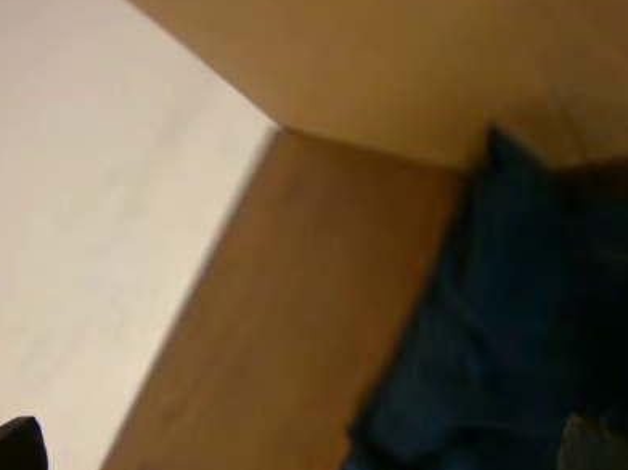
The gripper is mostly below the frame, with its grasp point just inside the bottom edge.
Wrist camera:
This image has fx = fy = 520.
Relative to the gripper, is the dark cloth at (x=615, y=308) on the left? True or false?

false

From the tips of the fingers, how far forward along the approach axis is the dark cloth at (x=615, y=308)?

237 millimeters

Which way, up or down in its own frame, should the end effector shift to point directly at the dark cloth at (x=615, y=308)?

down

